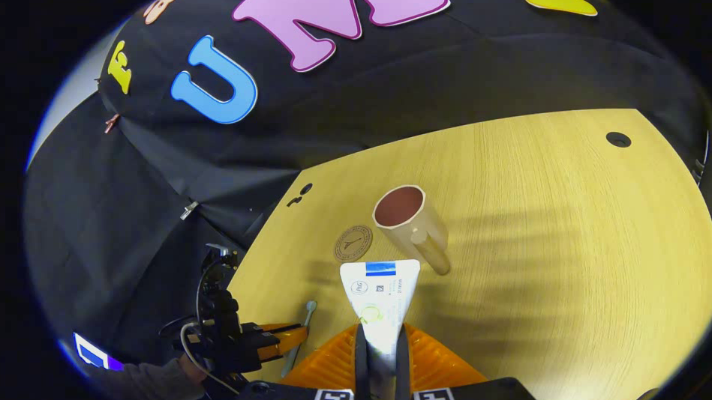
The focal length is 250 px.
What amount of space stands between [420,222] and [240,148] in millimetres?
774

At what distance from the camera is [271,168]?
2.992 ft

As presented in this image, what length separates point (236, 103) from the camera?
0.595 m

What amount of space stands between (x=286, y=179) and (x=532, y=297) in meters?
0.969

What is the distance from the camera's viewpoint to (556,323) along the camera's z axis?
0.505 ft

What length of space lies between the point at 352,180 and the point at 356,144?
13.2cm

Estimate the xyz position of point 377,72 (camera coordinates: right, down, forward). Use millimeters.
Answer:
(39, -313, 449)

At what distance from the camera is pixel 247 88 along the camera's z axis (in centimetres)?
53.7

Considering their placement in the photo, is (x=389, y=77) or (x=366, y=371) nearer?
(x=366, y=371)

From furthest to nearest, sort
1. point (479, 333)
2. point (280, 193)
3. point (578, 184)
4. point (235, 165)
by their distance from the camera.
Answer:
point (280, 193) > point (235, 165) > point (578, 184) > point (479, 333)

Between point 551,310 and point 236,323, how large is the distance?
14.91 inches

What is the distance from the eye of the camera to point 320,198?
703 mm

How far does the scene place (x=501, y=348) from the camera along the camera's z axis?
0.571 ft

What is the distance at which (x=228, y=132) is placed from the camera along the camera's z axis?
2.397 ft

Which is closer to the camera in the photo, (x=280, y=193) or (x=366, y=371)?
(x=366, y=371)

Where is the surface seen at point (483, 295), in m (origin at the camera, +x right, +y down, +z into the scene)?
(0.152, 0.129, 0.238)

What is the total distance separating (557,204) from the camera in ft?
0.832
